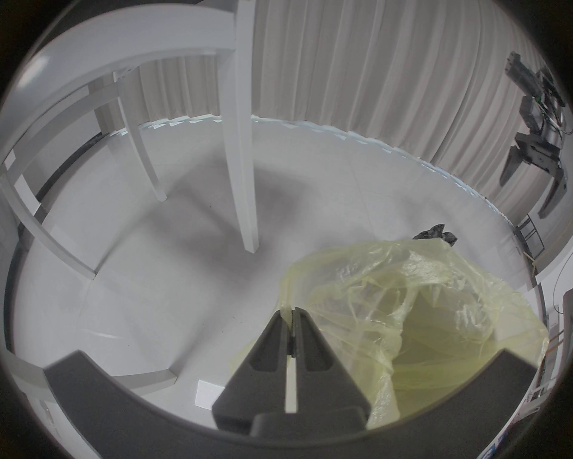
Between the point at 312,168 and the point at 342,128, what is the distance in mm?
629

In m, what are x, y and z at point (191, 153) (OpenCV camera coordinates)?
(-0.458, -0.370, 0.619)

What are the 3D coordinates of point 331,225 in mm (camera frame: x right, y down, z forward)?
(131, -16, 439)

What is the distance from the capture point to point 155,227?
1.199ft

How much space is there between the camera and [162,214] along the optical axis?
0.40 meters

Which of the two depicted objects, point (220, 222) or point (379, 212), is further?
point (379, 212)

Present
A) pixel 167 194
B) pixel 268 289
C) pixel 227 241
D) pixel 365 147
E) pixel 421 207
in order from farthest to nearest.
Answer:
pixel 365 147 > pixel 421 207 > pixel 167 194 > pixel 227 241 > pixel 268 289

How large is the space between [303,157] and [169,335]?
768mm

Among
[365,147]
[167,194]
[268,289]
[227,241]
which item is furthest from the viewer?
[365,147]

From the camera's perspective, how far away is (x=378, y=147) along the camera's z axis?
93.8 centimetres

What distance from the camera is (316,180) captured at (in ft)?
1.84

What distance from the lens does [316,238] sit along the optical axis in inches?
16.00

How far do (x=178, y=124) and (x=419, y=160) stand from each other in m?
1.99

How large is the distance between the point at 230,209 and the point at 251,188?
0.764 ft

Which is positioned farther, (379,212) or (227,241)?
(379,212)

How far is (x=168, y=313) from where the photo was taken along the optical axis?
252 mm

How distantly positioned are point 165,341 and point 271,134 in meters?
0.99

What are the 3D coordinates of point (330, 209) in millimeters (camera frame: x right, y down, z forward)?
(140, -68, 477)

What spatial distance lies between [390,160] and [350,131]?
1.171ft

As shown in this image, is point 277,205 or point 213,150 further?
point 213,150

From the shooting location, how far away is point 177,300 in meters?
0.27

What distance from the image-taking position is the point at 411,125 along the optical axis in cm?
79.2

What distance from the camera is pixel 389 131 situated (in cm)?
88.1
